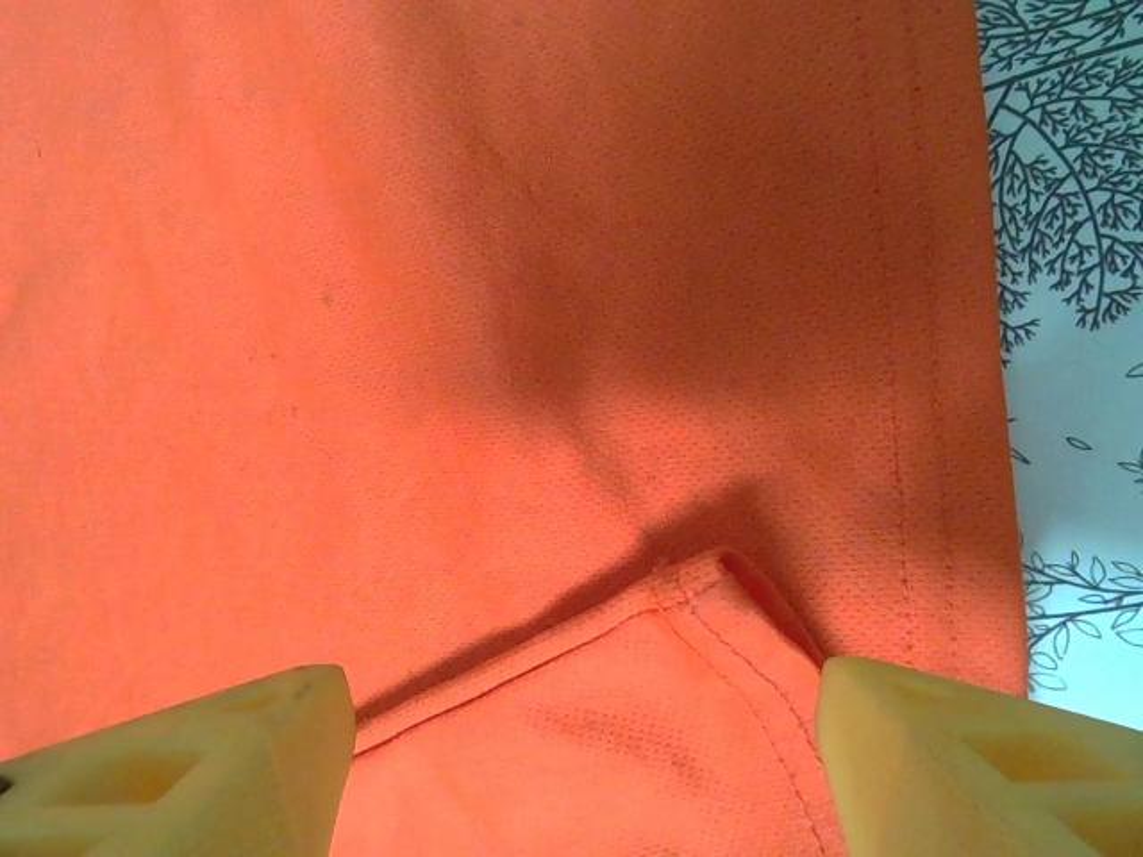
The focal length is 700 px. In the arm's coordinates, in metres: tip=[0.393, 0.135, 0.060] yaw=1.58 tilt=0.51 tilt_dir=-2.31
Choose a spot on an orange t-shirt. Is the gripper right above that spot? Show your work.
Orange t-shirt: at (425, 322)
Where the gripper would land: (658, 604)
Gap right in the image: about -0.053 m
Gap up in the image: about 0.053 m
Image right, in the arm's axes = (cos(yaw), sin(yaw)) = (cos(1.58), sin(1.58)) = (-0.009, 1.000)
Image up, in the arm's axes = (-sin(yaw), cos(yaw)) = (-1.000, -0.009)
Move = gap right * image right + gap up * image up = -0.053 * (-0.009, 1.000) + 0.053 * (-1.000, -0.009) = (-0.053, -0.053) m
Target = tip + move = (0.393, 0.135) + (-0.053, -0.053) = (0.340, 0.082) m
Distance to move = sqrt((-0.053)^2 + (-0.053)^2) = 0.075 m
Lined up (within 0.02 m)? 0.075 >= 0.02, so no
